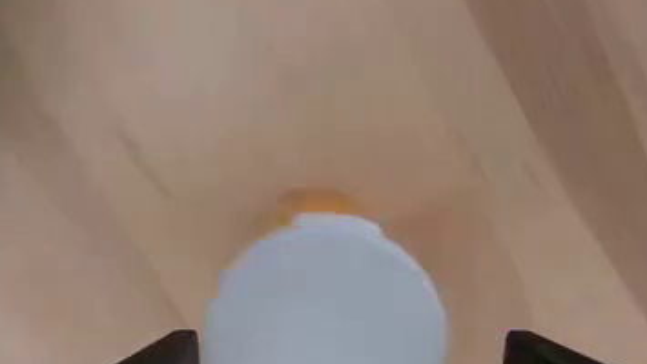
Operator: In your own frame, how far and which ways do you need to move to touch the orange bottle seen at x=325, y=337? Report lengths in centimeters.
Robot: left by 0.7, up by 0.3, back by 0.0
